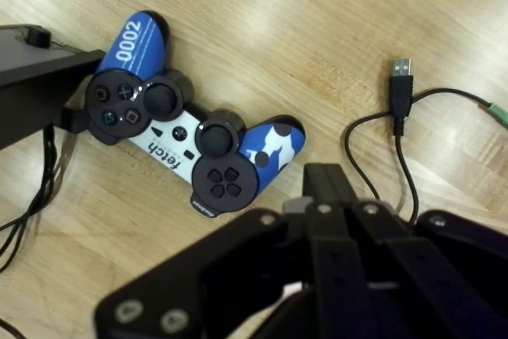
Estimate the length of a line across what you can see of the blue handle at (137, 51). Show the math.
Actual span ≈ 3.7 cm
Opposite edges: (116, 38), (163, 68)
Span in pixels = √((163 - 116)² + (68 - 38)²) = 56 px
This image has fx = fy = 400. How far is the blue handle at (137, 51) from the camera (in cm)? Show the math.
Distance = focal length · actual span / span in pixels = 400 · 3.7 / 56 = 26.4 cm
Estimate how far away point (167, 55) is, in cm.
28.3
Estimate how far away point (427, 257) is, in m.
0.096
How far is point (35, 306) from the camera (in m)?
0.359
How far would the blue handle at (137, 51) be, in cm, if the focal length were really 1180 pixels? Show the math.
Distance = focal length · actual span / span in pixels = 1180 · 3.7 / 56 = 78.0 cm
